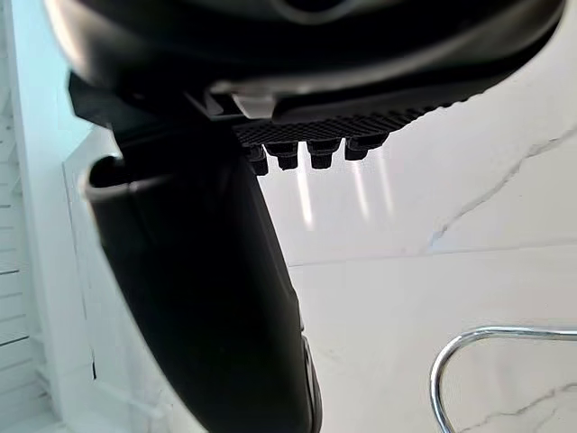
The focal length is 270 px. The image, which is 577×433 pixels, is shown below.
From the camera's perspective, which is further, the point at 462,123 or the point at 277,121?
the point at 462,123

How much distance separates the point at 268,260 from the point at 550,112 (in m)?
0.631

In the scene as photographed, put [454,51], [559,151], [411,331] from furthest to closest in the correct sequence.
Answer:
[411,331] > [559,151] > [454,51]

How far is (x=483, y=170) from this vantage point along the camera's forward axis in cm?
52.0

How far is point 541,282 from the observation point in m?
0.478

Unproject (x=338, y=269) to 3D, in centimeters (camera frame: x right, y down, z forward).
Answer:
(11.5, 12.5, 70.9)

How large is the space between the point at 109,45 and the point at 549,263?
0.646 meters

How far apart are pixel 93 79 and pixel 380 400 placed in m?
0.804

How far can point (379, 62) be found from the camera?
4.7cm

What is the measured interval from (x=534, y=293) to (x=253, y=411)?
0.613 meters

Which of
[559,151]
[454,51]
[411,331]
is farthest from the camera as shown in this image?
[411,331]

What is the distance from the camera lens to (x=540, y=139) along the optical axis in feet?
1.543

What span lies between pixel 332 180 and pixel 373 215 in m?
0.141

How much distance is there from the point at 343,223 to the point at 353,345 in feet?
1.027

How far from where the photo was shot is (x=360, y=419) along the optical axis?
69.5cm

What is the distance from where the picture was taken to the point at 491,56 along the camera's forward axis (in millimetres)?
47

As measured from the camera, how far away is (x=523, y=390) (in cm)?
50.2

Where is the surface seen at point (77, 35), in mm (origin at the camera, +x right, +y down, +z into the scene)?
(-34, -29, 42)

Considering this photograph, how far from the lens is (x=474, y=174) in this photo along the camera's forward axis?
1.732 feet

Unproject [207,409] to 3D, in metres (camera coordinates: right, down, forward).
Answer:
(-0.019, 0.042, 0.061)

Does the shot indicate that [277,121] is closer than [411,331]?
Yes

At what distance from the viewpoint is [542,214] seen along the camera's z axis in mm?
474

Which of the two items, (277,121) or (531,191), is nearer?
(277,121)
